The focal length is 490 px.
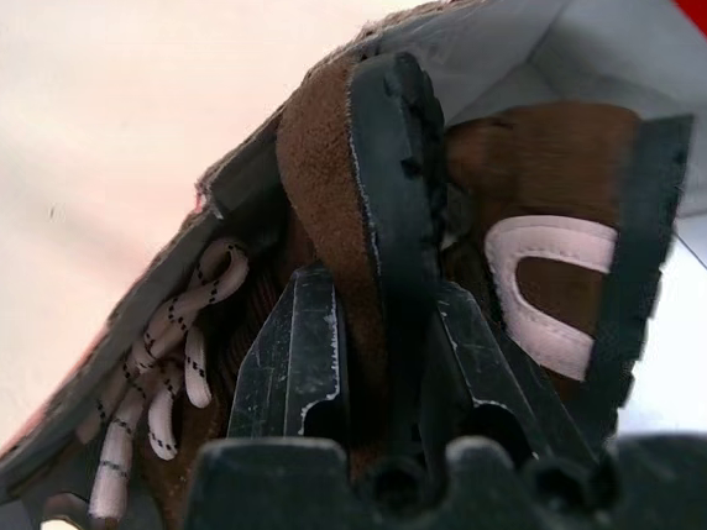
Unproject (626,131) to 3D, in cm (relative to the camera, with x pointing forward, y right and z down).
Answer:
(10.3, 5.7, -2.8)

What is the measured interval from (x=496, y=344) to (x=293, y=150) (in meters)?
0.046

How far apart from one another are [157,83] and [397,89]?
11.5 centimetres

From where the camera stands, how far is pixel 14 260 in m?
0.156

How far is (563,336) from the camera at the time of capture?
10.1cm

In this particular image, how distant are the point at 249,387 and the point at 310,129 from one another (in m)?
0.044

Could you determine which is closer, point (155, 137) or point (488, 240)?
point (488, 240)

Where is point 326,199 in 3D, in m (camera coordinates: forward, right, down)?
(0.083, -0.005, -0.011)

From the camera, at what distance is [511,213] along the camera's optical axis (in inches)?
4.37

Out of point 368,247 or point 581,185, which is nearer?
point 368,247

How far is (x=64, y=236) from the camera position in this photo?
0.517ft

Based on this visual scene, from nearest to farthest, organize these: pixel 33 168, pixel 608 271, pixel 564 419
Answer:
pixel 564 419, pixel 608 271, pixel 33 168

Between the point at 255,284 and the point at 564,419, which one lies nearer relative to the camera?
the point at 564,419

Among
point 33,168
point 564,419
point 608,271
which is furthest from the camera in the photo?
point 33,168

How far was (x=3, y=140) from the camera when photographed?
0.159 m

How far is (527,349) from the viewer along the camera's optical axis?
0.340 feet

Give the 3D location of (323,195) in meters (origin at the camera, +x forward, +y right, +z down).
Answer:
(0.083, -0.005, -0.012)

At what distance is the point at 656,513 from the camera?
51 mm

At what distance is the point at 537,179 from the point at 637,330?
37 millimetres

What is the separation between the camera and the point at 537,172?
10.9cm

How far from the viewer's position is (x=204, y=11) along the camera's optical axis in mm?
166

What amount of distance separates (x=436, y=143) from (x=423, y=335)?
0.039 metres

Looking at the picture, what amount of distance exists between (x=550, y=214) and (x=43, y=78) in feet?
0.547
